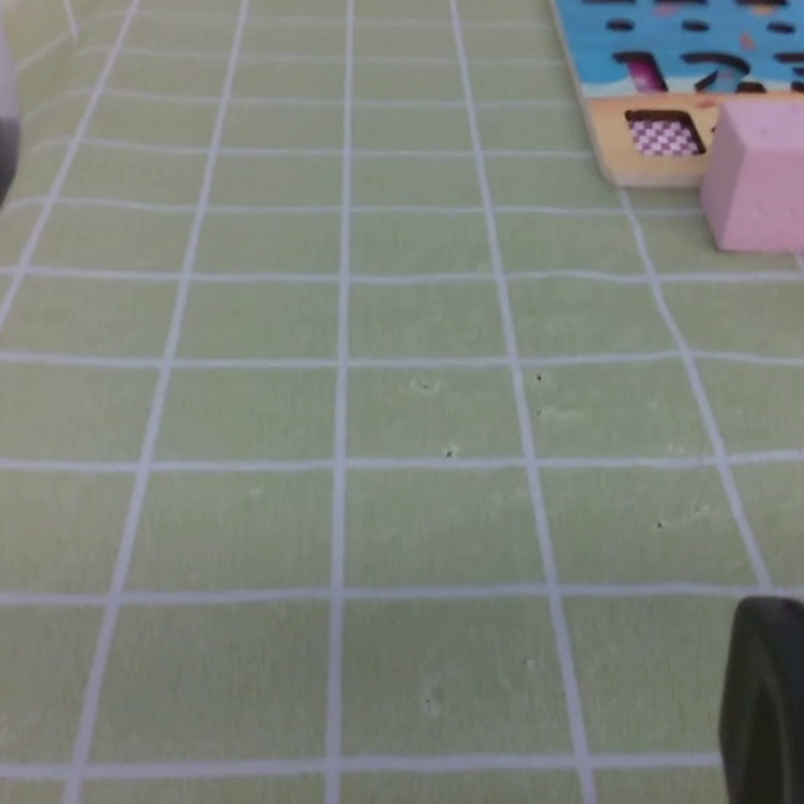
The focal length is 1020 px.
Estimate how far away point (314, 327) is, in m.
0.298
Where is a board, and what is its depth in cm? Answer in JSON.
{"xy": [657, 66], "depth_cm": 43.7}
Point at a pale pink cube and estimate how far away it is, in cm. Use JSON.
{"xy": [783, 154], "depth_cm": 31.1}
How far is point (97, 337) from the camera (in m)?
0.288
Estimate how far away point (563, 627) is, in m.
0.220
